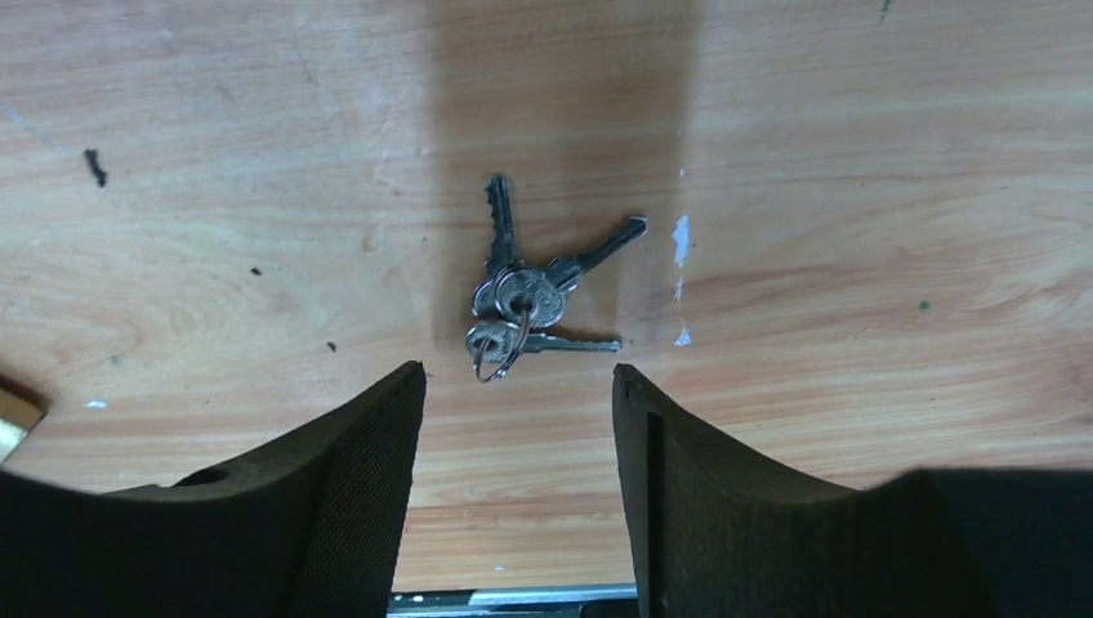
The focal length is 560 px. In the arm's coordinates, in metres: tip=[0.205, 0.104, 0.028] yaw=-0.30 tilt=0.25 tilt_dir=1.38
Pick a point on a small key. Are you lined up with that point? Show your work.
Small key: pixel (495, 334)
Where the gripper would land: (521, 352)
Offset right in the image ~ -0.007 m
Offset up in the image ~ 0.006 m
Image right, in the arm's axes = (cos(yaw), sin(yaw)) = (cos(-0.30), sin(-0.30)) = (0.955, -0.296)
Image up, in the arm's axes = (-sin(yaw), cos(yaw)) = (0.296, 0.955)
Move = offset right * image right + offset up * image up = -0.007 * (0.955, -0.296) + 0.006 * (0.296, 0.955) = (-0.005, 0.008) m
Goal = tip + move = (0.205, 0.104) + (-0.005, 0.008) = (0.200, 0.112) m
Distance to move = sqrt((-0.005)**2 + 0.008**2) = 0.009 m
Lined up (within 0.02 m)? 0.009 < 0.02, so yes
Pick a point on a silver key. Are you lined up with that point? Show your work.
Silver key: pixel (567, 269)
Where the gripper would land: (521, 352)
Offset right in the image ~ 0.013 m
Offset up in the image ~ 0.027 m
Image right, in the arm's axes = (cos(yaw), sin(yaw)) = (cos(-0.30), sin(-0.30)) = (0.955, -0.296)
Image up, in the arm's axes = (-sin(yaw), cos(yaw)) = (0.296, 0.955)
Move = offset right * image right + offset up * image up = 0.013 * (0.955, -0.296) + 0.027 * (0.296, 0.955) = (0.020, 0.022) m
Goal = tip + move = (0.205, 0.104) + (0.020, 0.022) = (0.225, 0.126) m
Distance to move = sqrt(0.020**2 + 0.022**2) = 0.030 m
Lined up (within 0.02 m)? 0.030 >= 0.02, so no
